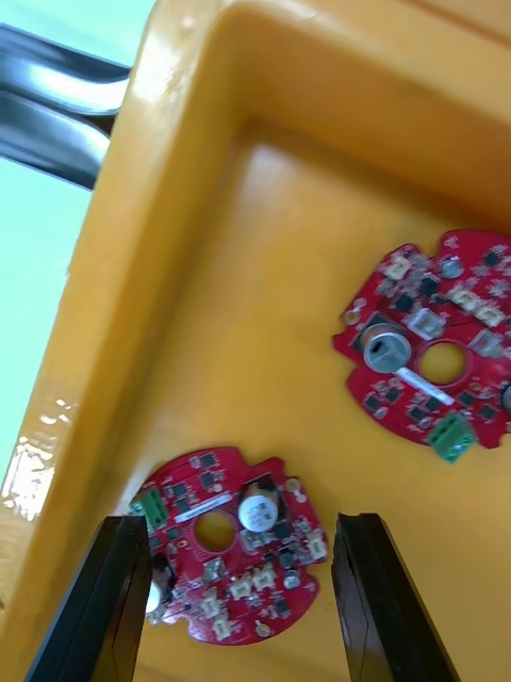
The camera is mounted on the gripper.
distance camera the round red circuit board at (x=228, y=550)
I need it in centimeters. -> The z-distance from the camera to the round red circuit board at (x=228, y=550) is 18.8 centimeters.
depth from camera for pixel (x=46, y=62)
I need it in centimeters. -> Along the camera's viewing axis, pixel (x=46, y=62) is 16.3 centimeters out.
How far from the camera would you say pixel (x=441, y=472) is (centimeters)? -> Relative to the camera, pixel (x=441, y=472) sits at a depth of 18.6 centimeters.
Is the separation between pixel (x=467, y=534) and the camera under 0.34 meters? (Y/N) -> Y.
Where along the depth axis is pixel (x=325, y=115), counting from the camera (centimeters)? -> Pixel (x=325, y=115) has a depth from the camera of 14.2 centimeters.
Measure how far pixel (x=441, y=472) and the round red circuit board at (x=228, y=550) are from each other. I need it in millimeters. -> The distance separating pixel (x=441, y=472) and the round red circuit board at (x=228, y=550) is roughly 102 millimeters.
